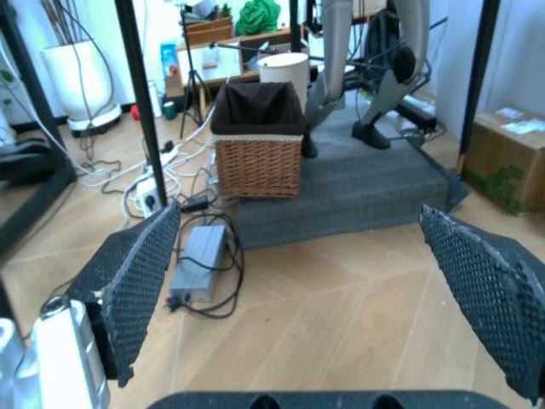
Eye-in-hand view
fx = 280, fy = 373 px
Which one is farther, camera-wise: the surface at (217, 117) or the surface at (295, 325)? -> surface at (217, 117)
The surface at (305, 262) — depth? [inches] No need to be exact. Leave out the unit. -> 38
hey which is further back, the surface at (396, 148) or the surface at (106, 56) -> surface at (106, 56)
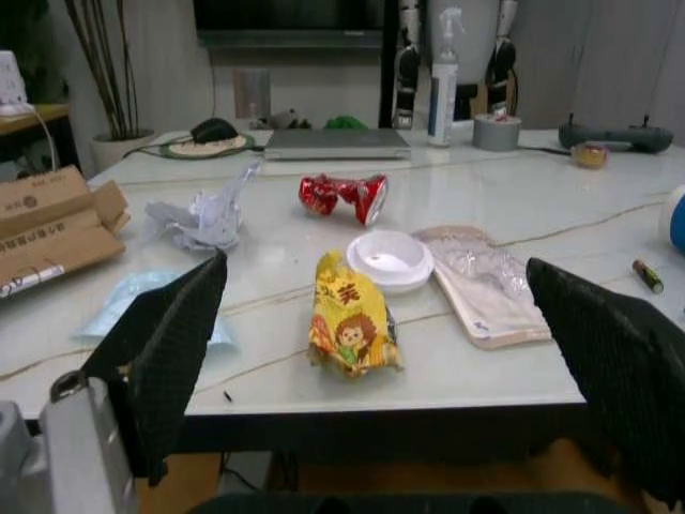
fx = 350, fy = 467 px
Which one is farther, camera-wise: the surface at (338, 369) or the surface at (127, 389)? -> surface at (338, 369)
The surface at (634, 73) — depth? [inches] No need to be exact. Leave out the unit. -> 49
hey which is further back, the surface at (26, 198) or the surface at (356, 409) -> surface at (26, 198)
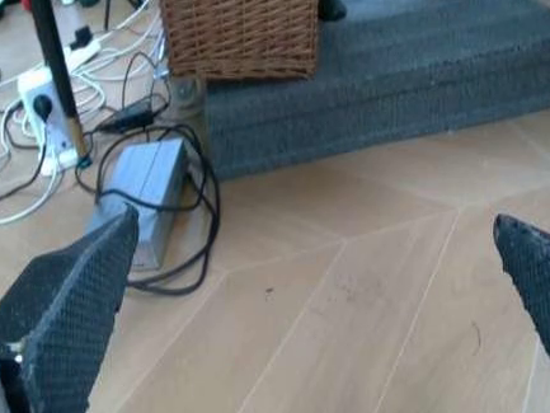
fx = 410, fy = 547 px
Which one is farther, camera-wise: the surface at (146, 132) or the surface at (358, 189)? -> surface at (146, 132)
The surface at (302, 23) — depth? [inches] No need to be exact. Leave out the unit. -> 31
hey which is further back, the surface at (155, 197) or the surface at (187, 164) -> surface at (187, 164)
